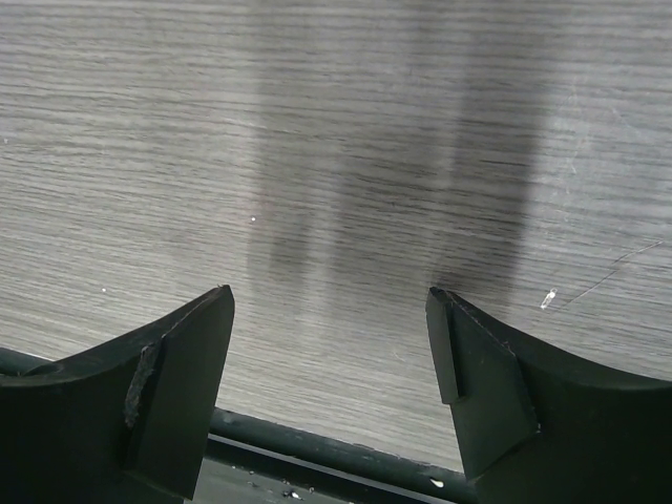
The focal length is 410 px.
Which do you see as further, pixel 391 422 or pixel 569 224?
pixel 391 422

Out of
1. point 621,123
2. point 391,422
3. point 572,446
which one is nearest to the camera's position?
point 572,446

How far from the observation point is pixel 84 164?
0.169 metres

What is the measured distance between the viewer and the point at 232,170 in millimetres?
153

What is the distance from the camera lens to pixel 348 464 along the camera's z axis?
0.747ft

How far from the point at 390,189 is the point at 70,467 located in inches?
4.40

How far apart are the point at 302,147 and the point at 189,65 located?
1.90 inches

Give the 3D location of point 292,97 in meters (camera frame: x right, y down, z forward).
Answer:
(-0.015, -0.051, 0.136)

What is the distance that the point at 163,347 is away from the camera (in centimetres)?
9.3

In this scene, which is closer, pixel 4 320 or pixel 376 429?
pixel 376 429

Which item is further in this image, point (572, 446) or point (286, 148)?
point (286, 148)

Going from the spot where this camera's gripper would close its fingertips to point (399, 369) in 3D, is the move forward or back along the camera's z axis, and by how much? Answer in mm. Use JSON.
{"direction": "forward", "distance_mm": 21}

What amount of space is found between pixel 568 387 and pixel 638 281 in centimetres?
9.2

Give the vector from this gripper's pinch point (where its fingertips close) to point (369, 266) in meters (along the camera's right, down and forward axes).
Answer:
(0.015, -0.012, 0.005)

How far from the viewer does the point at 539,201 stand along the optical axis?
129 millimetres

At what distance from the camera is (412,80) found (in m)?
0.125

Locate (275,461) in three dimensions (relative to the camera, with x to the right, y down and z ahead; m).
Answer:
(-0.035, 0.118, 0.230)

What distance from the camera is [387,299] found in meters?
0.158

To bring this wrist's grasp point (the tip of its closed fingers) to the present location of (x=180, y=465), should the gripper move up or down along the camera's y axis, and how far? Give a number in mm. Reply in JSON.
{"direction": "down", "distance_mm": 36}

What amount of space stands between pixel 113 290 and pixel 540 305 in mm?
185

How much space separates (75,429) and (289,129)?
107 mm

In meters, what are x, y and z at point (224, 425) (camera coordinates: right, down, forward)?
(-0.066, 0.101, 0.237)

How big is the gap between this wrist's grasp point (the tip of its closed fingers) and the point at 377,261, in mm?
23

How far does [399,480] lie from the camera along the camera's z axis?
22.2cm

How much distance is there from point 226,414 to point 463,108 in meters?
0.201

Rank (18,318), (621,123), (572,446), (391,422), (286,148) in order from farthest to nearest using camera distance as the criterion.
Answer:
(18,318), (391,422), (286,148), (621,123), (572,446)

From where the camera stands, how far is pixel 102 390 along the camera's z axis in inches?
2.73
